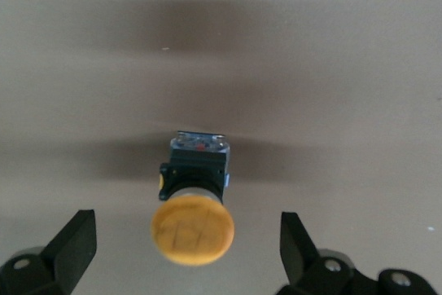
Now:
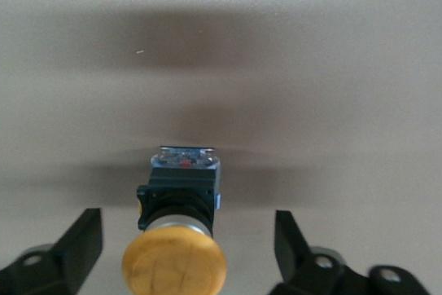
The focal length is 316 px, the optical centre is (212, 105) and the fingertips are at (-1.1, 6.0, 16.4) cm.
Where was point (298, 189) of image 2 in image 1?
[295, 174]
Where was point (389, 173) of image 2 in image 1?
[377, 164]
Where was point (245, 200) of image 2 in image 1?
[248, 181]
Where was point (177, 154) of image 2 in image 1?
[192, 138]
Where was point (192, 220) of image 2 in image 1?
[208, 192]
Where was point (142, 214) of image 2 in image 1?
[163, 187]
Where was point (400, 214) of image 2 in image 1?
[384, 201]
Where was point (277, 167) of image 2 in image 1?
[278, 153]
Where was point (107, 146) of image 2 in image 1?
[126, 127]
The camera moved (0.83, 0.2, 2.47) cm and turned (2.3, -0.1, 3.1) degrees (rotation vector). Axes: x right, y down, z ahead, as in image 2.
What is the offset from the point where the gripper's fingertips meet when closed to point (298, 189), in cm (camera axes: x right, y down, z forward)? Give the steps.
In image 1: (295, 174)
Lens distortion: small
With the camera's turn undone = (295, 174) rotated by (-2.3, 0.1, -3.1) degrees = (300, 183)
Shift in y = 183 - 189 = -6 px, too small to triangulate
Estimated depth ≈ 19.2 cm
Right of the camera = (x - centre x) · depth / focal length = (298 - 212) · 19.2 / 316 = 5.2 cm
Down from the camera = (y - centre y) · depth / focal length = (189 - 105) · 19.2 / 316 = 5.1 cm
From the fingertips = (right, down, depth) - fingertips = (5.2, 5.1, 19.2) - (-1.1, 6.0, 16.4) = (6.3, -0.9, 2.8) cm
Between the fingers? no
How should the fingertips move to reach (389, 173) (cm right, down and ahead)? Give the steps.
In image 1: (377, 164)
Lens distortion: small
With the camera's turn undone = (377, 164) rotated by (-2.3, 0.1, -3.1) degrees = (382, 168)
Shift in x = 382 - 389 = -7 px, too small to triangulate
Estimated depth ≈ 19.1 cm
Right of the camera = (x - centre x) · depth / focal length = (389 - 212) · 19.1 / 316 = 10.7 cm
Down from the camera = (y - centre y) · depth / focal length = (173 - 105) · 19.1 / 316 = 4.1 cm
From the fingertips = (right, down, depth) - fingertips = (10.7, 4.1, 19.1) - (-1.1, 6.0, 16.4) = (11.8, -1.9, 2.7) cm
Between the fingers? no
